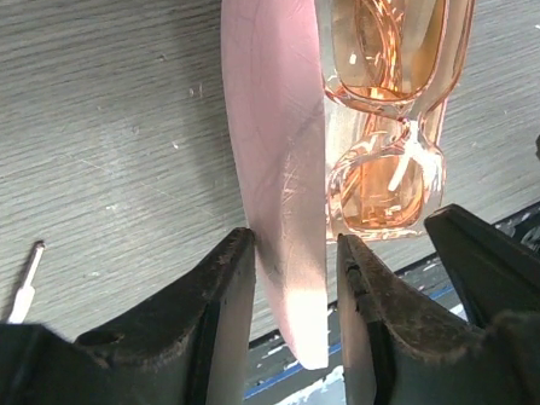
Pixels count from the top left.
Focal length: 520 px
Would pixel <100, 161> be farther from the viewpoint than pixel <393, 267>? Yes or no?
no
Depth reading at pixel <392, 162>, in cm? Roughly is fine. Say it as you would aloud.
nineteen centimetres
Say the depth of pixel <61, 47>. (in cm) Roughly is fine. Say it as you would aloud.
fourteen centimetres
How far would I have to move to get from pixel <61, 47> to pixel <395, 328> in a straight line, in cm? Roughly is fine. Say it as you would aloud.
eleven centimetres
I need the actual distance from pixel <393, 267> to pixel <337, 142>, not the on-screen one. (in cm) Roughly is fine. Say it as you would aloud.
nineteen centimetres
